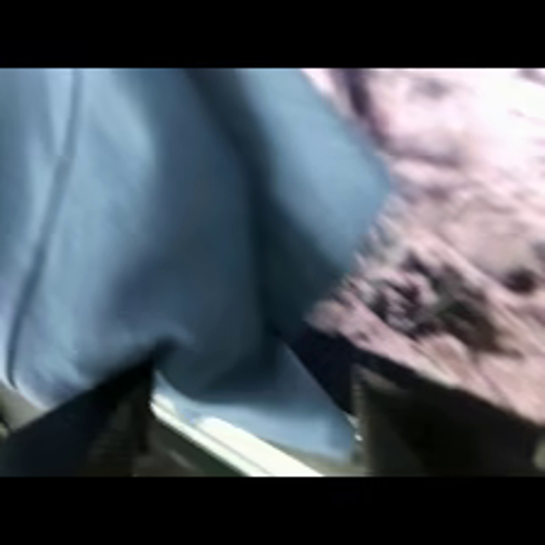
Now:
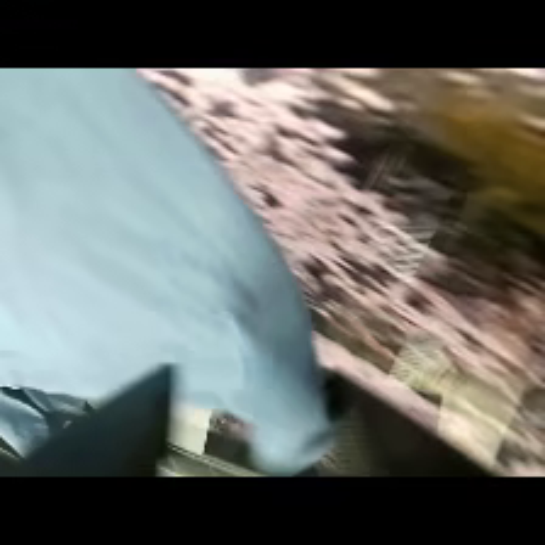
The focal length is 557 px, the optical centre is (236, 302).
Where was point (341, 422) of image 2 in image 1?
on the gripper
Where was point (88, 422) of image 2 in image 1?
on the gripper
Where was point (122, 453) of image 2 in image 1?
on the gripper
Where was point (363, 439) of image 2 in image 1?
on the gripper
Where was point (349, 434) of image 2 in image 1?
on the gripper
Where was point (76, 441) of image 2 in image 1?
on the gripper
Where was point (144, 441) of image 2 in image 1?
on the gripper
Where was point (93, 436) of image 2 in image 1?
on the gripper
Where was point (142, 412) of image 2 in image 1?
on the gripper
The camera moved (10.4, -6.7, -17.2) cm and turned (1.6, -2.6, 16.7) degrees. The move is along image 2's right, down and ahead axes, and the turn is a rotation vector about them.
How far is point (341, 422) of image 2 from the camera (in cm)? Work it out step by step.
Same point in image 1: it moves with the camera, so can't triangulate
Depth by eye ~ 14.7 cm
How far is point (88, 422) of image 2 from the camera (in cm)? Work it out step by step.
Same point in image 1: it moves with the camera, so can't triangulate
Depth by eye ~ 11.9 cm
